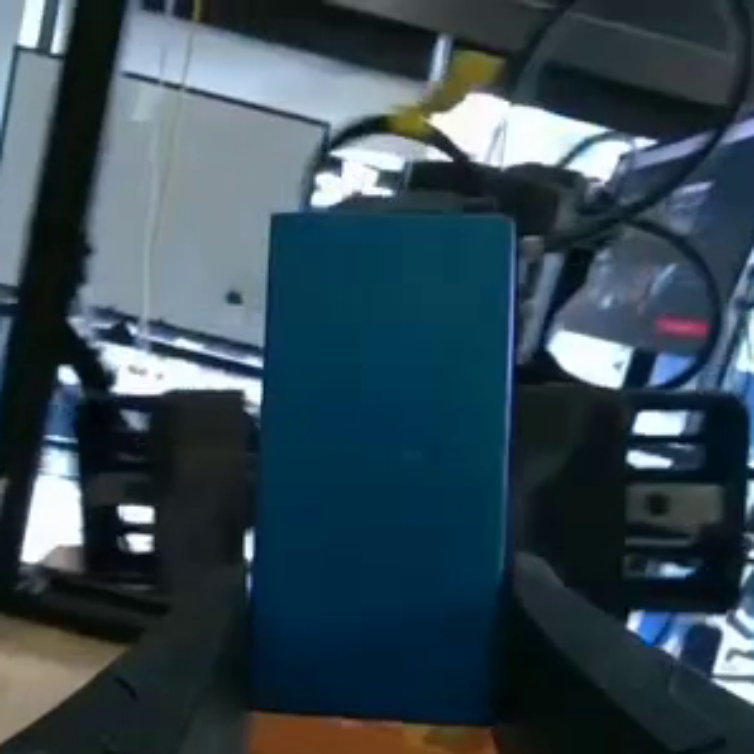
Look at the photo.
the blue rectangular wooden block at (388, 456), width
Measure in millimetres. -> 28
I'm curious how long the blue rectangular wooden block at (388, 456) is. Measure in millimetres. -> 58
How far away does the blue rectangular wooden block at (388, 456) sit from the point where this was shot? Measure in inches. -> 3.7
